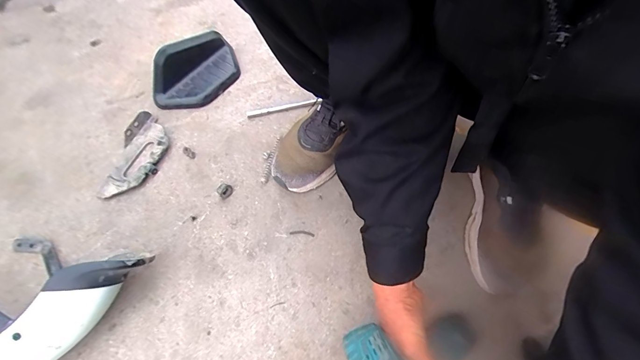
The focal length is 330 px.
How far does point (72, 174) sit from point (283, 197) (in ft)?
1.234

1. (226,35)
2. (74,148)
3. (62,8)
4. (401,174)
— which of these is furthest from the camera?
(62,8)

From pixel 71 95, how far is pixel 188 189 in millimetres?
348

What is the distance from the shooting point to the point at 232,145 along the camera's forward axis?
24.07 inches

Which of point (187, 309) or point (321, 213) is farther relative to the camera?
point (321, 213)

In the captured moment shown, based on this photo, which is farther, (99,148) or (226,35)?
(226,35)

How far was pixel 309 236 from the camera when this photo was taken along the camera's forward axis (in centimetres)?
53.8

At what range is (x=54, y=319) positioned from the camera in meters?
0.392

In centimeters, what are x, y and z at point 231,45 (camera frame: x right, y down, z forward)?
(-19.1, -29.2, 70.9)

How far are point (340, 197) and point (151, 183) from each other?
1.089ft

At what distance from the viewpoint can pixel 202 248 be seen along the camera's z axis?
0.528 metres

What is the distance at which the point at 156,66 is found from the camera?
596mm

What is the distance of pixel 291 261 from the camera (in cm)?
52.2

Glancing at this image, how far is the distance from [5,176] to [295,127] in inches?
20.80

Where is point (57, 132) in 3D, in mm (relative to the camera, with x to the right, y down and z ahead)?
(-505, -92, 631)

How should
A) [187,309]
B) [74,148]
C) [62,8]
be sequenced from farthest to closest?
[62,8]
[74,148]
[187,309]

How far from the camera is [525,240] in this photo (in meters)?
0.489

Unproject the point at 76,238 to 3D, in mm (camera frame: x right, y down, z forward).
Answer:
(-395, 94, 531)

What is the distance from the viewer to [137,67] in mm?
698

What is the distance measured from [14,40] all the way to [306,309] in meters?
0.907

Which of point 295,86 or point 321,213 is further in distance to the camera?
point 295,86

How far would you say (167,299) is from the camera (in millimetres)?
493

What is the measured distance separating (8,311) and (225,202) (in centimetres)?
34.9
